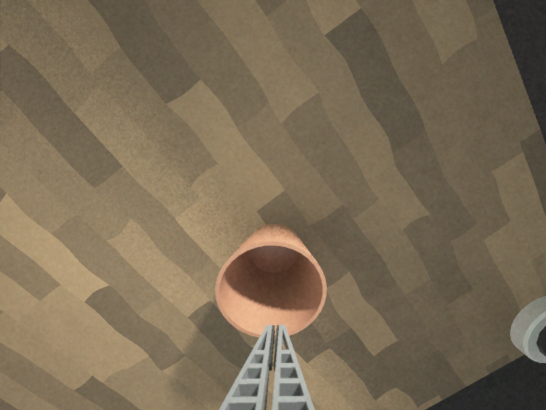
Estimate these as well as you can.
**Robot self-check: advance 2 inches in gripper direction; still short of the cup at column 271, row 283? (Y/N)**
Y.

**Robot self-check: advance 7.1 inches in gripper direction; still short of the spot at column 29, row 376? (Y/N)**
N.

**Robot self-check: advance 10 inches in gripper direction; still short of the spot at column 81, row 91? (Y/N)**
N.

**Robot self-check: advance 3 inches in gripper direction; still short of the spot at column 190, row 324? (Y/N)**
Y.

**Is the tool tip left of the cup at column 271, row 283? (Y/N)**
N.

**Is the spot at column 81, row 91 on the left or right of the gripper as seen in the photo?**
That's left.

